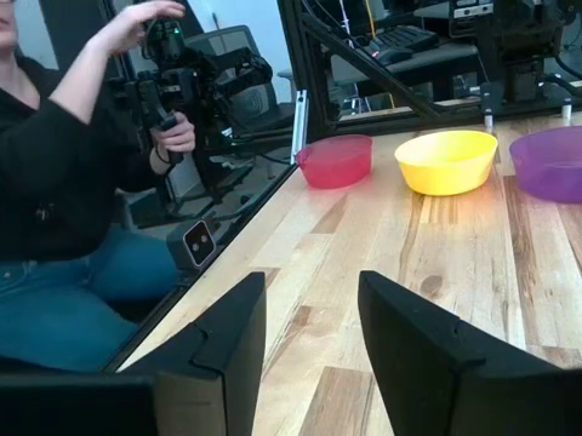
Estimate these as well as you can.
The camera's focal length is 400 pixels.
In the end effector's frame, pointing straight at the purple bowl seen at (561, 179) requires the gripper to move down.
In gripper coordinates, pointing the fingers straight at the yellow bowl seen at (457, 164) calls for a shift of 7.4 in right and 1.6 in down.
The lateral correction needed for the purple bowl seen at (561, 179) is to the right.
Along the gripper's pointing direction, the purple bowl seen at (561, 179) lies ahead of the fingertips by 11.3 in.
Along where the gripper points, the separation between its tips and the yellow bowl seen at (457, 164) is 13.5 in.
